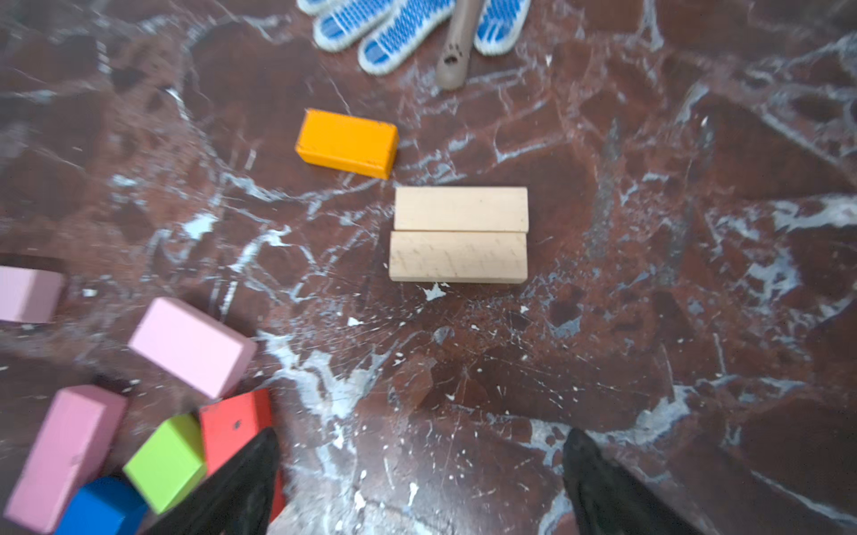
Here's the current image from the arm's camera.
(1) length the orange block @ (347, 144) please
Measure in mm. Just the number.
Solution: 62
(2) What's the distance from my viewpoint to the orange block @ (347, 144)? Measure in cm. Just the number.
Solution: 18.5
